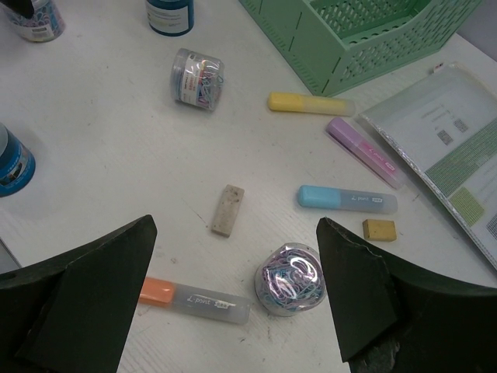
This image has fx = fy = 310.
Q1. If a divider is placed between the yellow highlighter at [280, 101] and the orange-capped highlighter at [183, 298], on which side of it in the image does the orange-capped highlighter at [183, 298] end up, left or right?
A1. left

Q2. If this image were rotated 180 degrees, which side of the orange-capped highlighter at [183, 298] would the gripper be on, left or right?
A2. left

